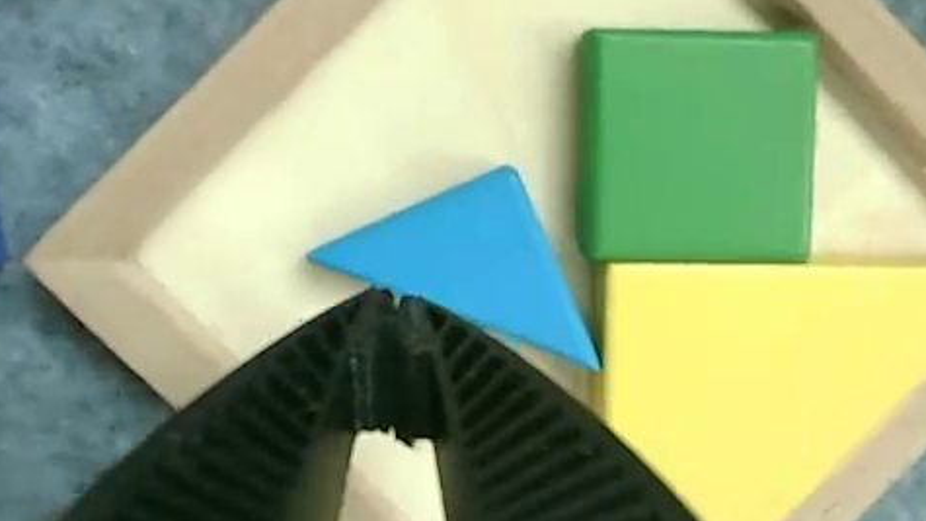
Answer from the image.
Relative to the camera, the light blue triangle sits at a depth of five inches.
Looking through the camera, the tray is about five inches away.
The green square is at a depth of five inches.
